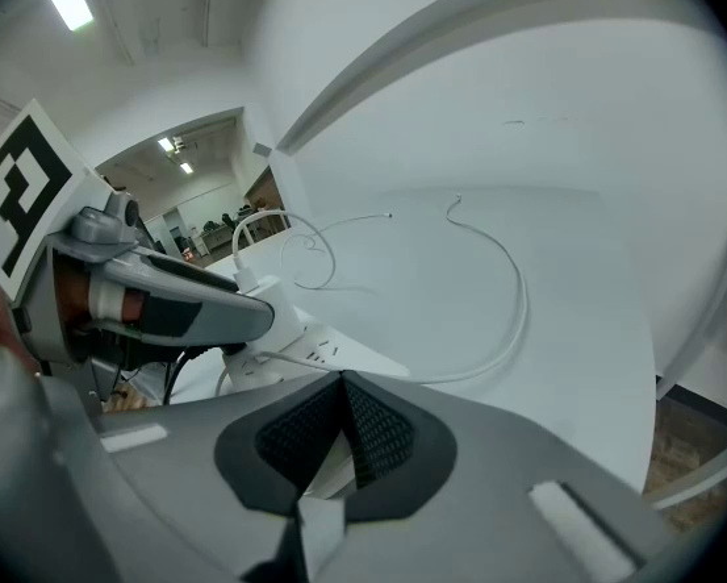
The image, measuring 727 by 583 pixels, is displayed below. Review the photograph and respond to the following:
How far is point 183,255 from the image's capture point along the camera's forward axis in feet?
12.996

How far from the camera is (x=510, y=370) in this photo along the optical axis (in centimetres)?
12.0

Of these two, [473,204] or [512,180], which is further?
[512,180]

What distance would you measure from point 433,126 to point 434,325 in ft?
3.337

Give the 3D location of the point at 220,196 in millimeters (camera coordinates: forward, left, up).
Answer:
(4192, 3846, 2506)

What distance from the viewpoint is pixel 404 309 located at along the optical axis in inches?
8.10

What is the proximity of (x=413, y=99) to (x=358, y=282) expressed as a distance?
1054mm

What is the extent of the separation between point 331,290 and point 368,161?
1253mm

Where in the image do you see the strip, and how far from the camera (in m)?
(321, 352), 0.156 m

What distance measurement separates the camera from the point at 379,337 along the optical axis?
18.3 centimetres

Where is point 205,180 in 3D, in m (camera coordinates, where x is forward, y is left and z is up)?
(3.849, 4.168, 2.878)

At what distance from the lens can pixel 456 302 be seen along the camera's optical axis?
194mm

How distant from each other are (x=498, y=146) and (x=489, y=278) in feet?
2.567

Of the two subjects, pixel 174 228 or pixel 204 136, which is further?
pixel 174 228

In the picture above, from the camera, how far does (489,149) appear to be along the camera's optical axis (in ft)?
2.042

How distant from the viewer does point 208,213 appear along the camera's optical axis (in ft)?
13.827

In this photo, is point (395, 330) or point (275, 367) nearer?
point (275, 367)

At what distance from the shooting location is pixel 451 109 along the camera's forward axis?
627 millimetres
